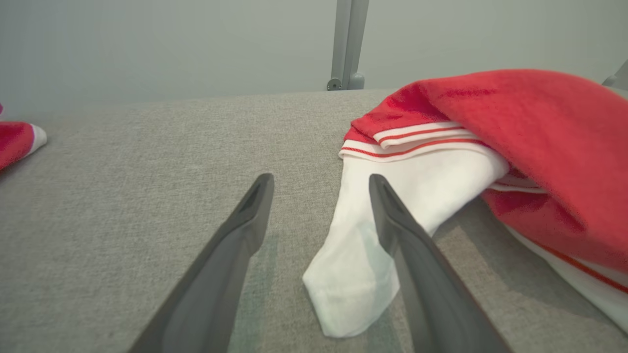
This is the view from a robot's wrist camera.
0.7 m — is the point at (161,95) closer than that to the camera? (yes/no) -> Yes.
0.073 m — is the point at (84,226) closer than that to the camera? (yes/no) -> No.
0.3 m — is the point at (47,168) closer than that to the camera? (yes/no) -> Yes.
1 m — is the point at (79,52) closer than that to the camera? (yes/no) -> Yes.
0.2 m — is the point at (109,275) closer than that to the camera? (yes/no) -> Yes.
0.22 m — is the point at (130,281) closer than that to the camera? (yes/no) -> Yes.
